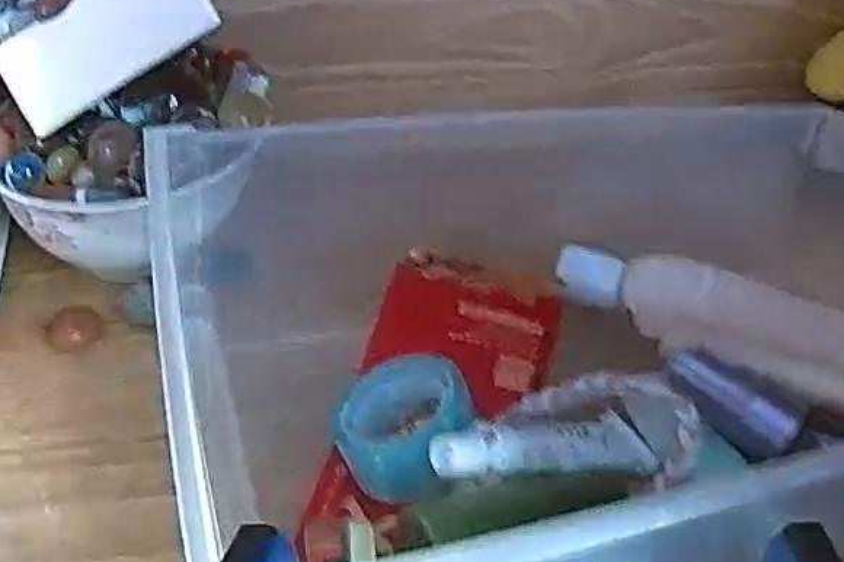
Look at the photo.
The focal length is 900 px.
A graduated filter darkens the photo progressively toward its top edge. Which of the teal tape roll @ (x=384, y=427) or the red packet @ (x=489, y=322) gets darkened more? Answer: the red packet
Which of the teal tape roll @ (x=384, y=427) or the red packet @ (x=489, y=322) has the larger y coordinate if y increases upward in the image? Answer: the red packet
